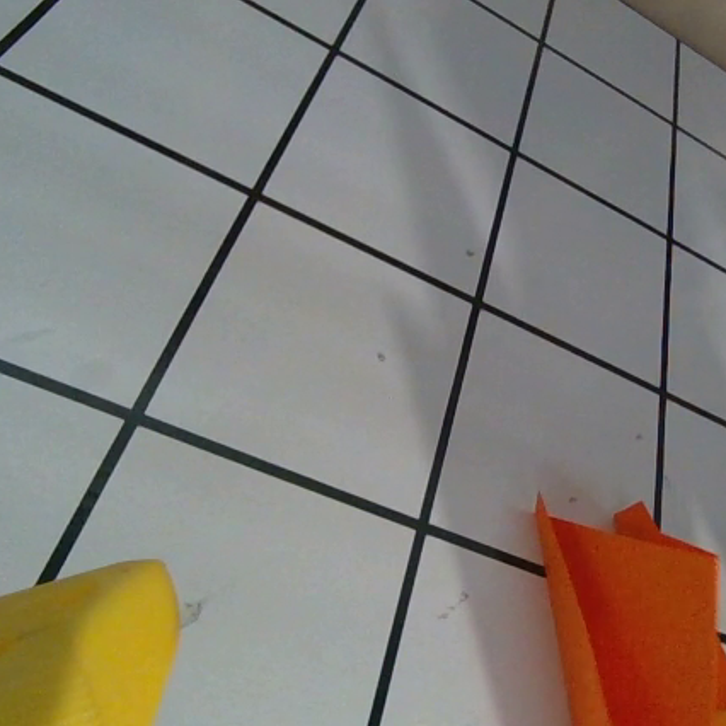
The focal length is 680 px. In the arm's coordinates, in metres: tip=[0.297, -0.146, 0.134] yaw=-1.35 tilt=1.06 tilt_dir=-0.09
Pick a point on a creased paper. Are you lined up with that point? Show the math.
Creased paper: at (641, 638)
Where the gripper would land, going straight down: (257, 665)
Error right in the picture ≈ 0.118 m
Error up in the picture ≈ 0.010 m
Picture right, in the arm's axes = (cos(yaw), sin(yaw)) = (cos(-1.35), sin(-1.35)) = (0.219, -0.976)
Picture up, in the arm's axes = (-sin(yaw), cos(yaw)) = (0.976, 0.219)
Move = error right · picture right + error up · picture up = 0.118 · (0.219, -0.976) + 0.010 · (0.976, 0.219) = (0.036, -0.113) m
New position = tip + move = (0.297, -0.146) + (0.036, -0.113) = (0.333, -0.259) m
Distance to move = √(0.036² + (-0.113)²) = 0.119 m
Lined up (within 0.02 m)? 0.119 ≥ 0.02, so no
